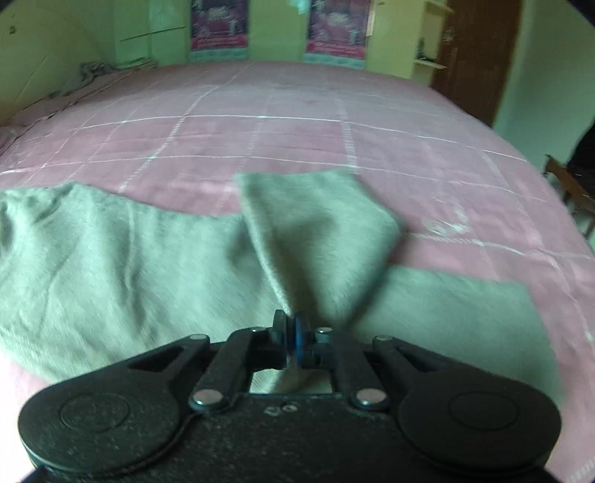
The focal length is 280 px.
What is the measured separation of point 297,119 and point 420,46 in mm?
2050

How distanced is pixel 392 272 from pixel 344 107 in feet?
1.531

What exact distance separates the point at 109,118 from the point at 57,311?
1.807 feet

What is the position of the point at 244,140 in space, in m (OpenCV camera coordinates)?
(-0.075, -0.181, 0.409)

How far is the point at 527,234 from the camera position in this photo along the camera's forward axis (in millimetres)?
304

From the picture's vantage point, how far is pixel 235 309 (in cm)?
19.5

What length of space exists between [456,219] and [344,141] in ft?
0.727

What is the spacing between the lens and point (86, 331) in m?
0.166

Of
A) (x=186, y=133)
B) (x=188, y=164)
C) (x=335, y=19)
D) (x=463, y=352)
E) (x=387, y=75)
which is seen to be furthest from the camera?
(x=335, y=19)

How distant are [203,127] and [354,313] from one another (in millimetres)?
420

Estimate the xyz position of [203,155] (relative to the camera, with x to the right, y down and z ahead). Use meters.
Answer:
(-0.129, -0.146, 0.375)

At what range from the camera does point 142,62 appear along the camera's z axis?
1.291 m

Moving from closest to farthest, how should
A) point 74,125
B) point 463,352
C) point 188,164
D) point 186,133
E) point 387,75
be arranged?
1. point 463,352
2. point 188,164
3. point 186,133
4. point 74,125
5. point 387,75

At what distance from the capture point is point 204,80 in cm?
69.3

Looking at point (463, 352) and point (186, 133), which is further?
point (186, 133)

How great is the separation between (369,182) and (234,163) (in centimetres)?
18.4

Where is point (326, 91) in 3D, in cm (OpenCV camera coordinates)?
(9.0, -42.9, 63.3)

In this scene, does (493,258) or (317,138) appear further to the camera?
(317,138)

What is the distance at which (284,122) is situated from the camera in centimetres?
46.1

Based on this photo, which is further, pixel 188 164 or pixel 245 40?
pixel 245 40

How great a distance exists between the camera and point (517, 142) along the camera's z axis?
1.726 m

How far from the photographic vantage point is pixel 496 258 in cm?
26.4

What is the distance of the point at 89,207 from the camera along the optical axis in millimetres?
270
